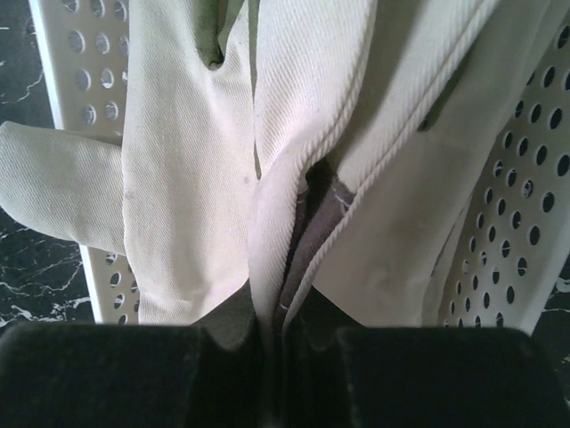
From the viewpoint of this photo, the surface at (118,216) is 0.149 m away.
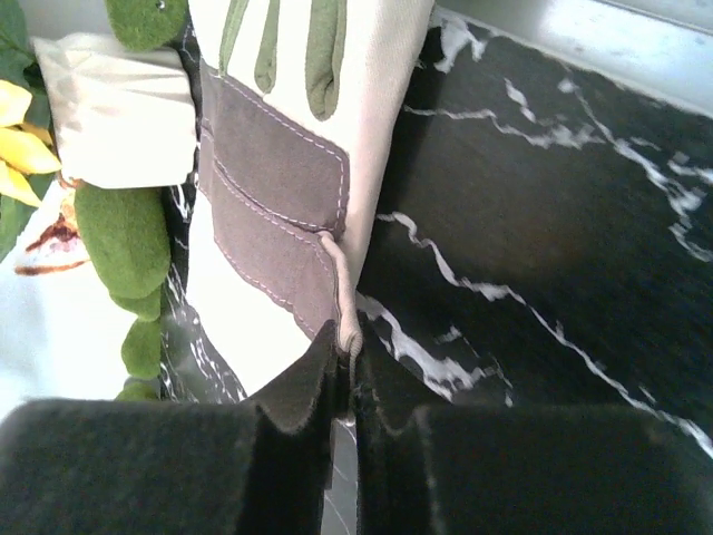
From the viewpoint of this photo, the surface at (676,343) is 0.089 m away.
